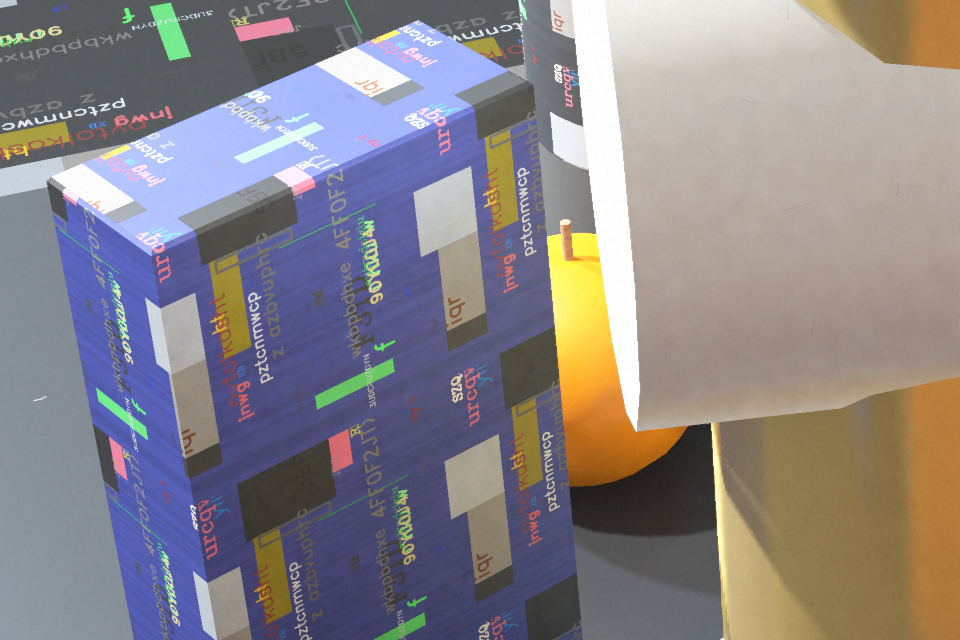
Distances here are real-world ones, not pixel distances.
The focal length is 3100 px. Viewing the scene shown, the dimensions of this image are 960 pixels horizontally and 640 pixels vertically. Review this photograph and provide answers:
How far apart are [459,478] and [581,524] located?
0.134 m

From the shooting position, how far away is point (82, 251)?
1.873 ft

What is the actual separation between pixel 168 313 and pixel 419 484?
79mm

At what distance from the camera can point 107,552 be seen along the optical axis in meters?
0.754

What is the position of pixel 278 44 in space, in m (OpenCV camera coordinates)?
(-0.182, -0.249, 2.809)

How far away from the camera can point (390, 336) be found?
0.589 metres

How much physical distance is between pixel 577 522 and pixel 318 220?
200mm

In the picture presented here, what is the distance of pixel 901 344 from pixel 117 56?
2.370 meters

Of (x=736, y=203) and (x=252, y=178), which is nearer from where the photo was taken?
(x=736, y=203)

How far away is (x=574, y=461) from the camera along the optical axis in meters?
0.734

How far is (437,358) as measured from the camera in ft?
1.967

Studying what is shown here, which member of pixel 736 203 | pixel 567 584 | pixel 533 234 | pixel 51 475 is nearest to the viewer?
pixel 736 203

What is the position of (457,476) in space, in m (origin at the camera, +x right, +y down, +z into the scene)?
(-0.004, 0.031, 0.616)

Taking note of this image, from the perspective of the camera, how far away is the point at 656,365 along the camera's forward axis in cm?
49.1

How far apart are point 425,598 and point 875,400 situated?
5.62 inches

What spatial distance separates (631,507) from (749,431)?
216mm

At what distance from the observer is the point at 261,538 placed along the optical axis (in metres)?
0.590

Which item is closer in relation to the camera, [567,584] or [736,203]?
[736,203]

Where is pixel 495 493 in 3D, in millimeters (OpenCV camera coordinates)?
(3, 35, 625)

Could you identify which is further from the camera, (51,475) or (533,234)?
(51,475)

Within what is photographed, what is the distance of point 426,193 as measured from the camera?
58.0cm

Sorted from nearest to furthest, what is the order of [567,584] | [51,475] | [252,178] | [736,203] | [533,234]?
1. [736,203]
2. [252,178]
3. [533,234]
4. [567,584]
5. [51,475]

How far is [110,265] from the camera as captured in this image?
1.846ft
